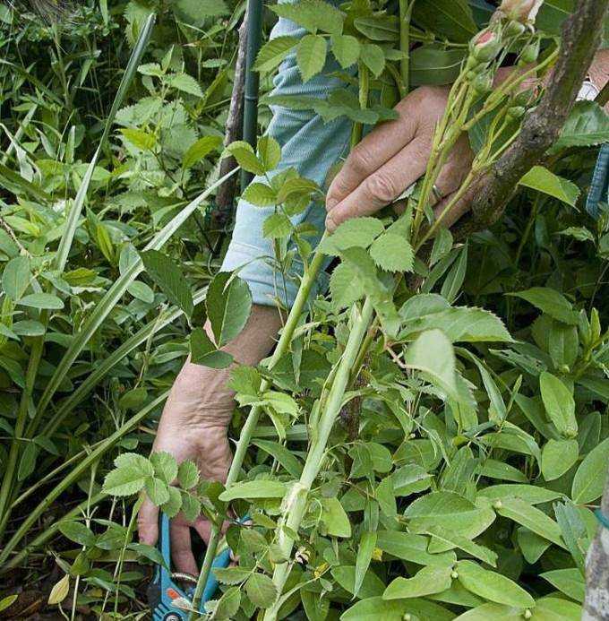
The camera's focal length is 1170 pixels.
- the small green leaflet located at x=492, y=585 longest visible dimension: 6.1 centimetres
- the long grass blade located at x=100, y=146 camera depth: 130.7 centimetres
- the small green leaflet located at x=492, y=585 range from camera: 82.5 centimetres
